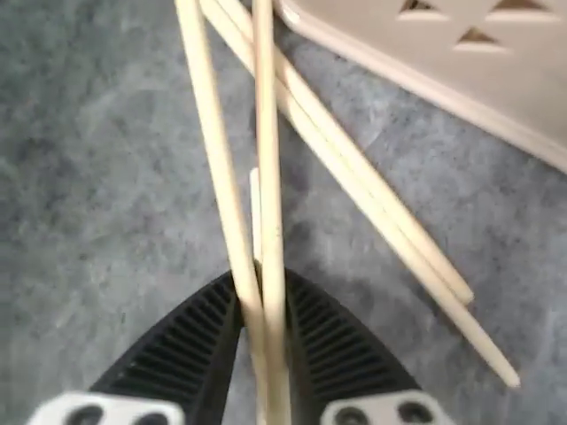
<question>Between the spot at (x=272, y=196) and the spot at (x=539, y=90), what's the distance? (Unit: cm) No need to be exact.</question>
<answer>approximately 7 centimetres</answer>
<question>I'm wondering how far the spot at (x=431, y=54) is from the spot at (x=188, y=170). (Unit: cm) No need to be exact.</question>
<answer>approximately 8 centimetres</answer>
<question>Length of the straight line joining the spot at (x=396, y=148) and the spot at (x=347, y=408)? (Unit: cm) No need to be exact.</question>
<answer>approximately 8 centimetres</answer>
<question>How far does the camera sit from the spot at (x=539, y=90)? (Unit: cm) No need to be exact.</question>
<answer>approximately 10 centimetres</answer>
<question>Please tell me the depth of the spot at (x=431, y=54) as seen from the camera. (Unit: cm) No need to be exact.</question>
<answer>approximately 11 centimetres</answer>
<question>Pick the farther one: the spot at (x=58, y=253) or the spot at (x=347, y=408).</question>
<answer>the spot at (x=58, y=253)</answer>
